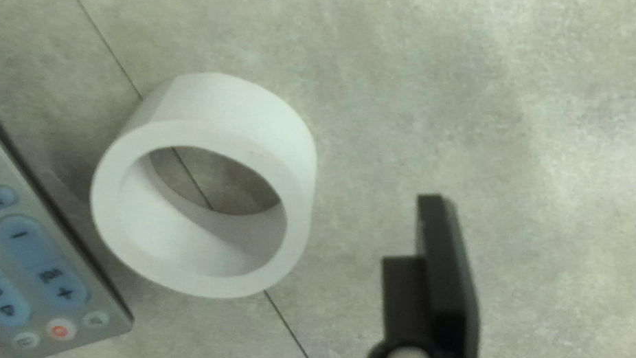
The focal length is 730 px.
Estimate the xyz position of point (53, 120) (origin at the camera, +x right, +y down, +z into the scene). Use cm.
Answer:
(-8.8, -1.9, 26.2)

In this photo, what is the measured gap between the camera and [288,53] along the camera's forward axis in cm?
24.5

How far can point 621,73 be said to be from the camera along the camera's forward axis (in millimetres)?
241

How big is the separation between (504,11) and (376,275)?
0.110m

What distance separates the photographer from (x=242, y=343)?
30.3 cm

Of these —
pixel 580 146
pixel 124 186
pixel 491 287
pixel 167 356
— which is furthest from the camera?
pixel 167 356

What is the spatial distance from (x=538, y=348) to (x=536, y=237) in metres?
0.055

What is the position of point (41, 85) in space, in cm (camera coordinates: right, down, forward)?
(-9.0, -3.0, 25.6)

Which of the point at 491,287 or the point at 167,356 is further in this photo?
the point at 167,356

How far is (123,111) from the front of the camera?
0.258 meters

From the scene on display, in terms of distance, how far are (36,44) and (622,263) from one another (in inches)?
8.74

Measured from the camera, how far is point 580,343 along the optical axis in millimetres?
295

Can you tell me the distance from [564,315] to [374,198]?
9.4 cm

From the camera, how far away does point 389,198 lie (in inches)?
10.56

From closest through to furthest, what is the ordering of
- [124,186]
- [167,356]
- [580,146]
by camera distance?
[124,186] < [580,146] < [167,356]

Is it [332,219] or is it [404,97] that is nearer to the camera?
[404,97]

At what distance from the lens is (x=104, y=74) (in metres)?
0.253

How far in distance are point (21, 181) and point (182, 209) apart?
0.051 metres

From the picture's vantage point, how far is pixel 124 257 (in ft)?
0.778

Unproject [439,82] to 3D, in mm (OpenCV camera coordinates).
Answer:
(41, -32, 247)

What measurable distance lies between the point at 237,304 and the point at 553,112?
0.462 feet

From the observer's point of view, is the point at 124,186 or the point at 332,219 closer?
the point at 124,186

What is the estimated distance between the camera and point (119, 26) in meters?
0.245
